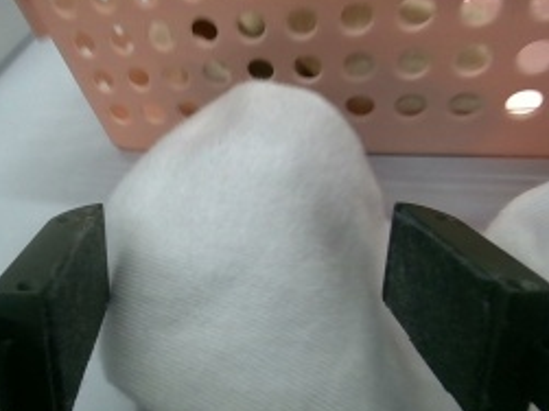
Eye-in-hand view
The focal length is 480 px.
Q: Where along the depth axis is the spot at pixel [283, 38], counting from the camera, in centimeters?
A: approximately 14.2 cm
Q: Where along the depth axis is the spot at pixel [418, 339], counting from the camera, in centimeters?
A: approximately 8.9 cm
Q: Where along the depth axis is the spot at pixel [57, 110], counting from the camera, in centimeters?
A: approximately 23.3 cm
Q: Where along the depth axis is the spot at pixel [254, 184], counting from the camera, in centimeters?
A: approximately 10.1 cm
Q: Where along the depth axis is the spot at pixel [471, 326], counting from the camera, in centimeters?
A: approximately 7.5 cm
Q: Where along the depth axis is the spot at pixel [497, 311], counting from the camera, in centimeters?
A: approximately 7.2 cm
